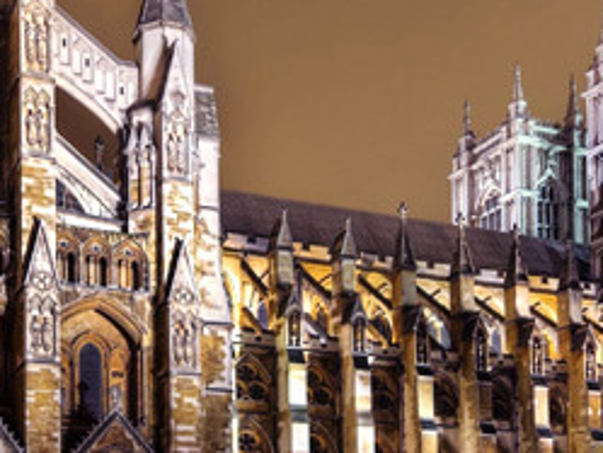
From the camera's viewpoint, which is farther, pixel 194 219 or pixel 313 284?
pixel 313 284

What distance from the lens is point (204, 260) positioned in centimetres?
4311

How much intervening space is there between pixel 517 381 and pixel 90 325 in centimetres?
2303

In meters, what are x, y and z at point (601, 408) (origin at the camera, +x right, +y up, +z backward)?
(12.24, -7.44, -61.87)

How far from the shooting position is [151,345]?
4172 centimetres

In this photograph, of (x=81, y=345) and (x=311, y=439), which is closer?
(x=81, y=345)

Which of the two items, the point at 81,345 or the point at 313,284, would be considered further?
the point at 313,284

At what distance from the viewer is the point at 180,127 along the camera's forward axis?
1679 inches

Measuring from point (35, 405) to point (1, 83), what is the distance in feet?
31.2

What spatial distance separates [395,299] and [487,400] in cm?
504

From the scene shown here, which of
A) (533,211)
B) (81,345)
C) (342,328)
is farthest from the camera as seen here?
(533,211)

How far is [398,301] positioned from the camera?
54717 mm

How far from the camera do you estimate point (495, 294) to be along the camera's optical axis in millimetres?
66381

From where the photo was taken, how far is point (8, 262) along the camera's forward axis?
39749 mm

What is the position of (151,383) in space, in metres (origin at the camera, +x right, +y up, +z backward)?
(-4.25, -4.45, -41.57)

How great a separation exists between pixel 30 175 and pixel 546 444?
2563cm

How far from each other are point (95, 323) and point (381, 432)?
16.3m

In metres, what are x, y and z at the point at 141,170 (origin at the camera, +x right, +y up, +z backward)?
(-4.59, 1.60, -42.16)

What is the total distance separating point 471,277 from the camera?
58.1 metres

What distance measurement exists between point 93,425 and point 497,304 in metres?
29.5

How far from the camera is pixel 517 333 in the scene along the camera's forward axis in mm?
58723

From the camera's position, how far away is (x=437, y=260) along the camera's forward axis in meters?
68.6

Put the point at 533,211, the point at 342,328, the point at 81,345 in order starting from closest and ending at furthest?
the point at 81,345 < the point at 342,328 < the point at 533,211
